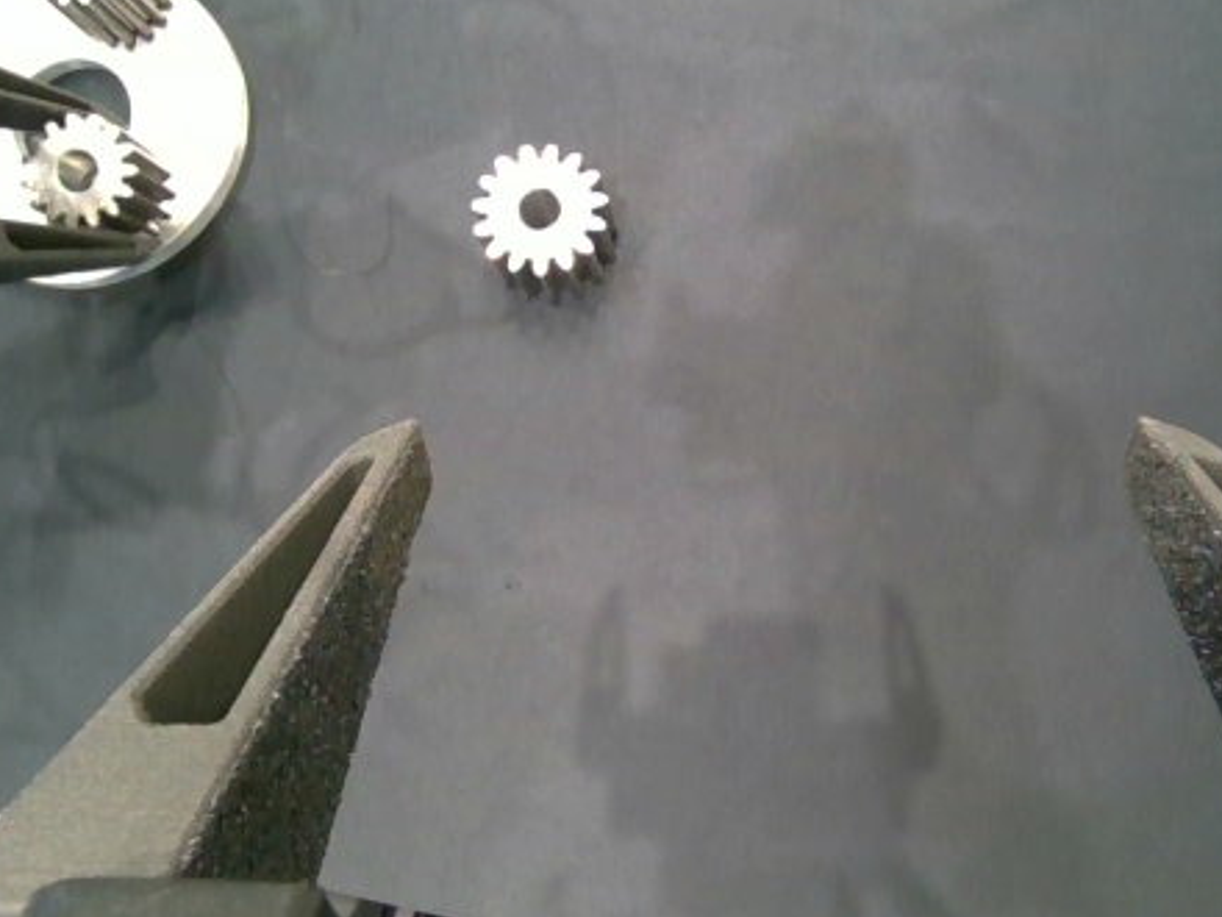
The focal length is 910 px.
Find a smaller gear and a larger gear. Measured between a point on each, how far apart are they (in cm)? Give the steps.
Smaller gear: pixel (98, 182), depth ≈ 32.4 cm
Larger gear: pixel (548, 229), depth ≈ 32.4 cm
Offset in the image plane ≈ 16.4 cm
Depth offset = 32.4 − 32.4 = 0.0 cm
Straight-line distance = √(offset in the image plane² + depth offset²) = √(16.4² + 0.0²) = 16.4 cm
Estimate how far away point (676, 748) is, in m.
0.331
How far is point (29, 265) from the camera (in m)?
0.297
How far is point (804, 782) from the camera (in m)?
0.327
